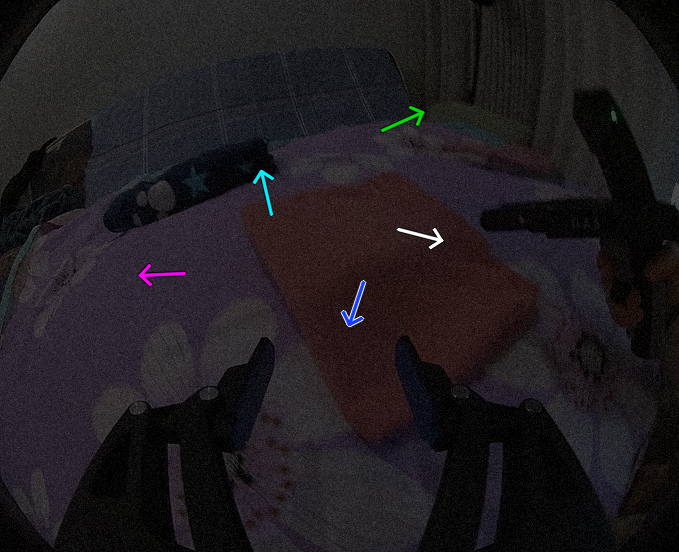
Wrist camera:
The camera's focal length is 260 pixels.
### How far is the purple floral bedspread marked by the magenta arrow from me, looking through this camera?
0.26 metres

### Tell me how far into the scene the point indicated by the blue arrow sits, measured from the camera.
0.18 metres

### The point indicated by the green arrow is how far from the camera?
1.17 metres

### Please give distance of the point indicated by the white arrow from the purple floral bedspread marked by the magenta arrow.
0.34 metres

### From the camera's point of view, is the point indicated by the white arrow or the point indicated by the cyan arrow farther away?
The point indicated by the cyan arrow

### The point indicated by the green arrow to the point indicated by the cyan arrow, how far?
1.19 metres

